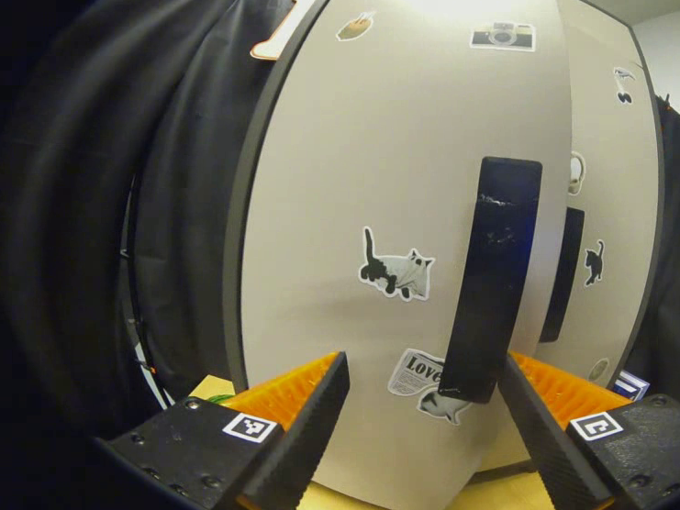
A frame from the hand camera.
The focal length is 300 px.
<question>does the camera sit more than 1.1 m from the spot at pixel (x=225, y=66)</question>
<answer>no</answer>
<question>does the camera sit more than 0.3 m from the spot at pixel (x=205, y=268)</question>
<answer>yes</answer>
<question>does the camera sit more than 0.043 m from the spot at pixel (x=252, y=406)</question>
<answer>yes</answer>
<question>does the camera sit more than 0.4 m from the spot at pixel (x=195, y=199)</question>
<answer>yes</answer>
<question>does the camera sit more than 0.3 m from the spot at pixel (x=179, y=178)</question>
<answer>yes</answer>
<question>does the camera sit more than 1 m from the spot at pixel (x=204, y=94)</question>
<answer>no</answer>
<question>So how far is the spot at pixel (x=195, y=199) from the spot at pixel (x=204, y=94) in m?</question>
<answer>roughly 0.269 m</answer>
<question>How far off is the spot at pixel (x=205, y=268) from the spot at pixel (x=674, y=216) in m?</question>
<answer>roughly 1.109 m</answer>
